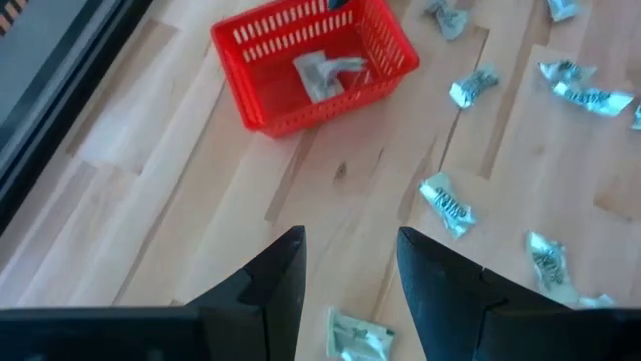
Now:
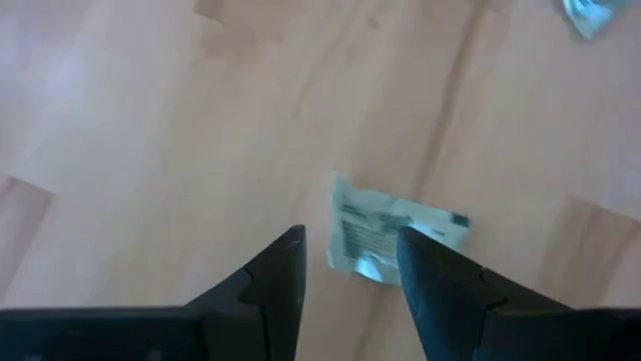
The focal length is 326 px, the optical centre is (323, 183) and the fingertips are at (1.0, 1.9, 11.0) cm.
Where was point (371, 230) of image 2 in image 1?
[348, 336]
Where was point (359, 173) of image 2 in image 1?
[342, 307]
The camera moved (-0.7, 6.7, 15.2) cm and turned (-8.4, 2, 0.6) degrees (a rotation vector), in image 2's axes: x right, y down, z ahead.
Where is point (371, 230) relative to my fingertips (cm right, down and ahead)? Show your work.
Match in image 1: (348, 336)
Lens distortion: small
Corrected for the turn = (348, 336) rotated by (8.4, -2, -0.6) degrees = (337, 281)
Shift in y = 281 − 230 = 51 px
Pixels from centre = 281 − 183 = 98 px
Depth = (focal length × move down − pixels from centre × move ahead) ÷ shift = (326 × 6.7 − 98 × 15.2) ÷ 51 = (2184.2 − 1489.6) ÷ 51 = 694.6 ÷ 51 = 13.6 cm
Right of the camera = (x − centre x) × depth ÷ focal length = (371 − 323) × 13.6 ÷ 326 = 2.0 cm
Down from the camera = (y − centre y) × depth ÷ focal length = (230 − 183) × 13.6 ÷ 326 = 2.0 cm
From the fingertips = (right, down, depth) − fingertips = (2.0, 2.0, 13.6) − (1.0, 1.9, 11.0) = (1.0, 0.1, 2.6) cm
Between the fingers? no
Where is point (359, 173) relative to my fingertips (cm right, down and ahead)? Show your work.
Match in image 1: (342, 307)
Lens distortion: small
Corrected for the turn = (342, 307) rotated by (8.4, -2, -0.6) degrees = (331, 255)
Shift in y = 255 − 173 = 82 px
Pixels from centre = 255 − 183 = 72 px
Depth = (focal length × move down − pixels from centre × move ahead) ÷ shift = (326 × 6.7 − 72 × 15.2) ÷ 82 = (2184.2 − 1094.4) ÷ 82 = 1089.8 ÷ 82 = 13.3 cm
Right of the camera = (x − centre x) × depth ÷ focal length = (359 − 323) × 13.3 ÷ 326 = 1.5 cm
Down from the camera = (y − centre y) × depth ÷ focal length = (173 − 183) × 13.3 ÷ 326 = -0.4 cm
From the fingertips = (right, down, depth) − fingertips = (1.5, -0.4, 13.3) − (1.0, 1.9, 11.0) = (0.5, -2.3, 2.3) cm
Between the fingers? no
